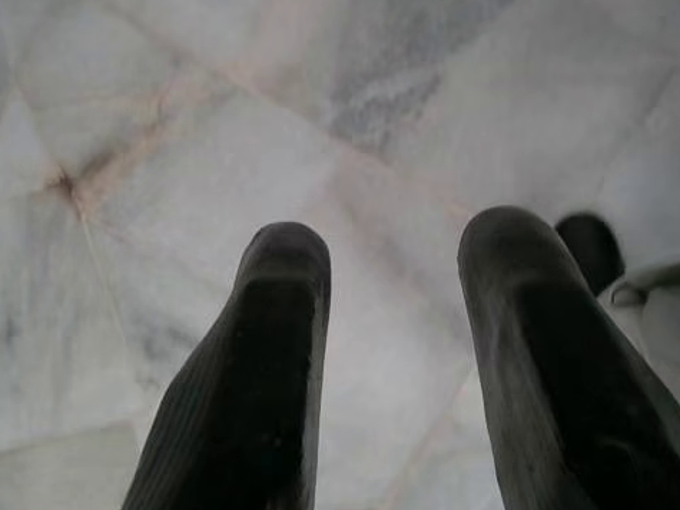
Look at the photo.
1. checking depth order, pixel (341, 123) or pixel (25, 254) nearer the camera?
pixel (341, 123)
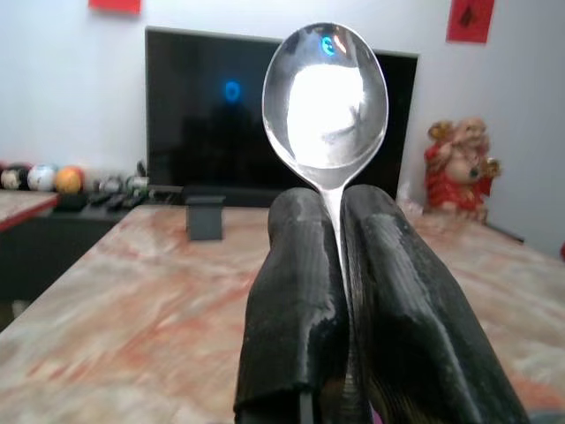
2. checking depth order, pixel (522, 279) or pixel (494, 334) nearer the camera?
pixel (494, 334)
